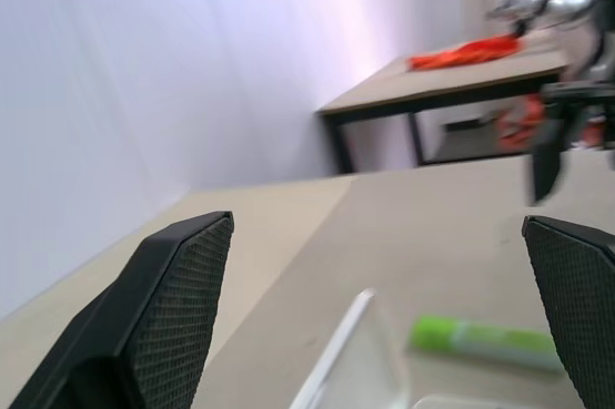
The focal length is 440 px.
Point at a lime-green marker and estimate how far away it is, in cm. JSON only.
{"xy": [522, 347], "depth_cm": 31.1}
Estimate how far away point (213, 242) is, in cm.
9.1
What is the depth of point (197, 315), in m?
0.08
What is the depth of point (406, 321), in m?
0.39
